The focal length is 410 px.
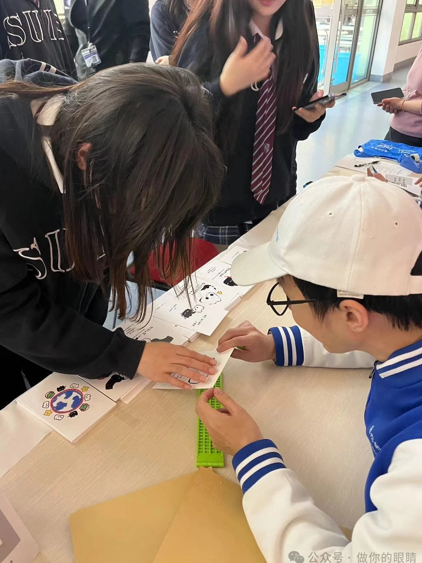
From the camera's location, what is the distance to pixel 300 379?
835 mm

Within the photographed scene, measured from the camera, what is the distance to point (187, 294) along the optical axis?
0.99m

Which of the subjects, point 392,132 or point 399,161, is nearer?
point 399,161

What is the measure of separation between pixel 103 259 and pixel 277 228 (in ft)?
1.04

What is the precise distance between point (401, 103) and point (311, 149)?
2012 millimetres

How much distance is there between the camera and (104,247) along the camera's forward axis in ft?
2.34

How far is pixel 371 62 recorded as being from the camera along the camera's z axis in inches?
251

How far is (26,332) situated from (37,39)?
1.39 meters

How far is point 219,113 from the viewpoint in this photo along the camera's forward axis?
1.25 meters

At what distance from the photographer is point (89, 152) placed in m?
0.61

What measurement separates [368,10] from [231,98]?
19.2 feet

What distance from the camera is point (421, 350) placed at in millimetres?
575

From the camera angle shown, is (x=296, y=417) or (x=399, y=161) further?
(x=399, y=161)

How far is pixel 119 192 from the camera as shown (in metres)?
0.63

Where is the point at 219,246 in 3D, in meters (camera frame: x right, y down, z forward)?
(0.03, -0.13, 1.59)

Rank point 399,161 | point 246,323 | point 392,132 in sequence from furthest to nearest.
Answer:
point 392,132 → point 399,161 → point 246,323

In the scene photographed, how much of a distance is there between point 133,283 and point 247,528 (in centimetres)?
53

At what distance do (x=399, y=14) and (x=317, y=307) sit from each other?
7.16 metres

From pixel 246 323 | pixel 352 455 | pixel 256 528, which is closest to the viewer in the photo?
pixel 256 528

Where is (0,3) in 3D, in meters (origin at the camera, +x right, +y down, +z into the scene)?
(-0.76, -1.00, 1.48)

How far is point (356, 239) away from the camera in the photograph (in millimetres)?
533

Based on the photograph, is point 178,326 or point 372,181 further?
point 178,326

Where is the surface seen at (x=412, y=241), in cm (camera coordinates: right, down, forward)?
(27, -5, 54)
